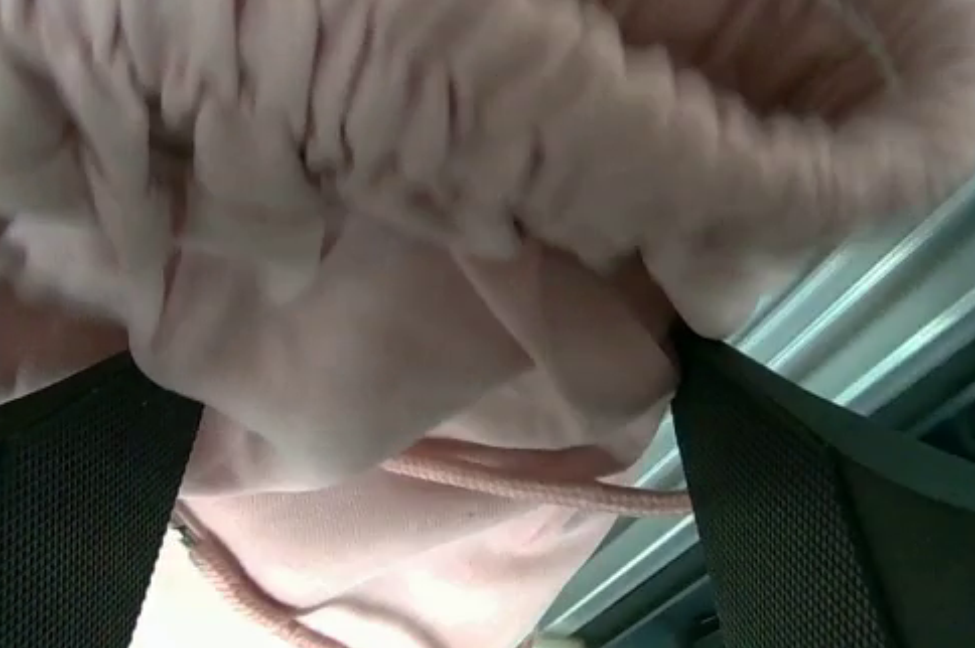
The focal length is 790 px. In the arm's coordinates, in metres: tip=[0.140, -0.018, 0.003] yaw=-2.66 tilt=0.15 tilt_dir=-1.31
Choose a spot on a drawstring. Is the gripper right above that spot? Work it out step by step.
Drawstring: at (506, 479)
Where the gripper would land: (432, 337)
Offset right in the image ≈ 0.012 m
Offset up in the image ≈ 0.005 m (measured in the arm's xy plane; from this camera angle, the point appears below the landing spot)
Image right, in the arm's axes = (cos(yaw), sin(yaw)) = (cos(-2.66), sin(-2.66)) = (-0.886, -0.463)
Image up, in the arm's axes = (-sin(yaw), cos(yaw)) = (0.463, -0.886)
Move = offset right · image right + offset up · image up = 0.012 · (-0.886, -0.463) + 0.005 · (0.463, -0.886) = (-0.008, -0.010) m
Target = tip + move = (0.140, -0.018) + (-0.008, -0.010) = (0.132, -0.028) m
Length of the move = √((-0.008)² + (-0.010)²) = 0.013 m
Lined up (within 0.02 m)? 0.013 < 0.02, so yes
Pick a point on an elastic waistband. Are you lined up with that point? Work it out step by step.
Elastic waistband: at (426, 57)
Where the gripper would land: (432, 337)
Offset right in the image ≈ 0.001 m
Offset up in the image ≈ 0.074 m
Image right, in the arm's axes = (cos(yaw), sin(yaw)) = (cos(-2.66), sin(-2.66)) = (-0.886, -0.463)
Image up, in the arm's axes = (-sin(yaw), cos(yaw)) = (0.463, -0.886)
Move = offset right · image right + offset up · image up = 0.001 · (-0.886, -0.463) + 0.074 · (0.463, -0.886) = (0.033, -0.066) m
Target = tip + move = (0.140, -0.018) + (0.033, -0.066) = (0.173, -0.084) m
Length of the move = √(0.033² + (-0.066)²) = 0.074 m
Lined up (within 0.02 m)? 0.074 ≥ 0.02, so no
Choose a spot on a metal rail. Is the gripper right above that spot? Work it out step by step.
Metal rail: at (949, 298)
Where the gripper would land: (432, 337)
Offset right in the image ≈ 0.101 m
Offset up in the image ≈ 0.004 m
Image right, in the arm's axes = (cos(yaw), sin(yaw)) = (cos(-2.66), sin(-2.66)) = (-0.886, -0.463)
Image up, in the arm's axes = (-sin(yaw), cos(yaw)) = (0.463, -0.886)
Move = offset right · image right + offset up · image up = 0.101 · (-0.886, -0.463) + 0.004 · (0.463, -0.886) = (-0.088, -0.050) m
Target = tip + move = (0.140, -0.018) + (-0.088, -0.050) = (0.052, -0.068) m
Length of the move = √((-0.088)² + (-0.050)²) = 0.101 m
Lined up (within 0.02 m)? 0.101 ≥ 0.02, so no
